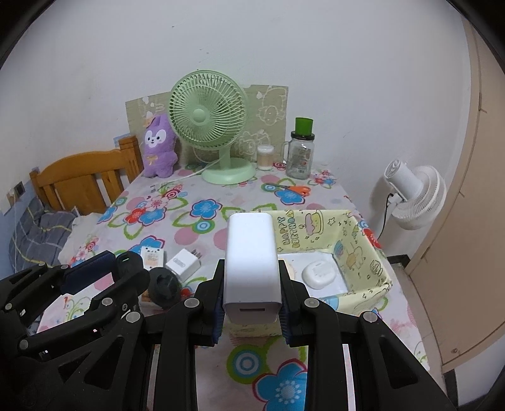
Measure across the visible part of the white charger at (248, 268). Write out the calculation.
Actual size ≈ 2.7 cm
Edges: (224, 268), (279, 270)
Apparent size = sqrt((279 - 224)^2 + (270 - 268)^2) = 55 px
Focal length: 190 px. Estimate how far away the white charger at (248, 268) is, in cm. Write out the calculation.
Distance = focal length * actual size / apparent size = 190 * 2.7 / 55 = 9.3 cm
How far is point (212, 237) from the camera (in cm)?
38.5
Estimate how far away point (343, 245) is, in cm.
28.9
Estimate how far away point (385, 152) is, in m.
0.65
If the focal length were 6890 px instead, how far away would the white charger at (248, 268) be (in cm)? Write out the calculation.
Distance = focal length * actual size / apparent size = 6890 * 2.7 / 55 = 338.2 cm
